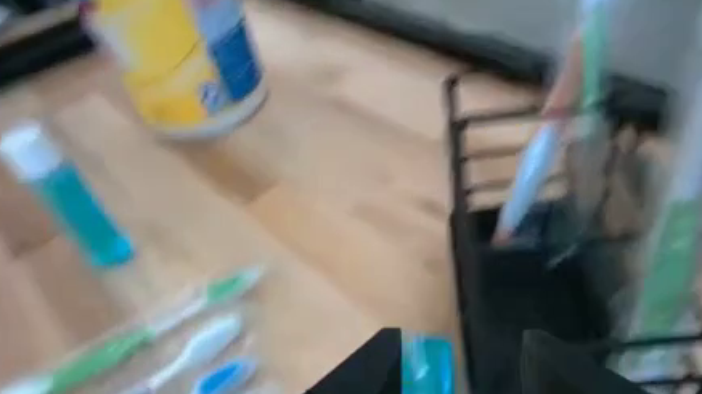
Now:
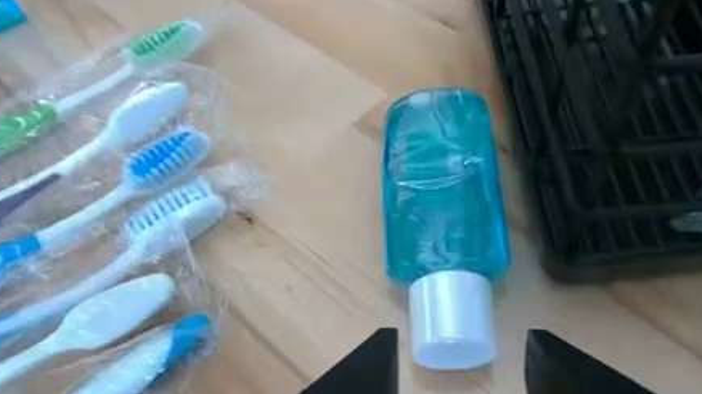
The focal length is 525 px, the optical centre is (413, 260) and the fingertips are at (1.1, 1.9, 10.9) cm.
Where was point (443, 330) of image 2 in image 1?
out of view
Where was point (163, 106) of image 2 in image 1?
[224, 338]
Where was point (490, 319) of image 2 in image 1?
out of view
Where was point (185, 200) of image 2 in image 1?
out of view
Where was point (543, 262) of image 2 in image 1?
out of view
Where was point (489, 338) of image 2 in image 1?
out of view
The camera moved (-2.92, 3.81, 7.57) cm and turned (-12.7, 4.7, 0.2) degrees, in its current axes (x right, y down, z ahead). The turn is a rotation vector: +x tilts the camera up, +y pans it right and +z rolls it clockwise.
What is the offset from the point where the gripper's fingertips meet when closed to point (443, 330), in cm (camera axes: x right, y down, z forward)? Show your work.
In image 1: out of view, so can't triangulate
Estimated depth ≈ 13.3 cm
Right of the camera = (x − centre x) × depth ÷ focal length = (443 − 413) × 13.3 ÷ 525 = 0.8 cm
Down from the camera = (y − centre y) × depth ÷ focal length = (330 − 260) × 13.3 ÷ 525 = 1.8 cm
Offset = (right, down, depth) − fingertips = (0.8, 1.8, 13.3) − (1.1, 1.9, 10.9) = (-0.3, -0.1, 2.4) cm
Between the fingers? no
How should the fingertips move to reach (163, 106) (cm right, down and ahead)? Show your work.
In image 1: (224, 338)
Lens distortion: small
Without the rotation = (224, 338) rotated by (12.7, -4.7, -0.2) degrees = (176, 222)
Disparity in y = 222 − 106 = 116 px
Pixels from centre = 222 − 260 = -38 px
Depth = (focal length × move down − pixels from centre × move ahead) ÷ disparity = (525 × 3.81 − (-38) × 7.57) ÷ 116 = (2000.25 − (-287.66)) ÷ 116 = 2287.91 ÷ 116 = 19.7 cm
Right of the camera = (x − centre x) × depth ÷ focal length = (163 − 413) × 19.7 ÷ 525 = -9.4 cm
Down from the camera = (y − centre y) × depth ÷ focal length = (106 − 260) × 19.7 ÷ 525 = -5.8 cm
Offset = (right, down, depth) − fingertips = (-9.4, -5.8, 19.7) − (1.1, 1.9, 10.9) = (-10.5, -7.7, 8.8) cm
Between the fingers? no
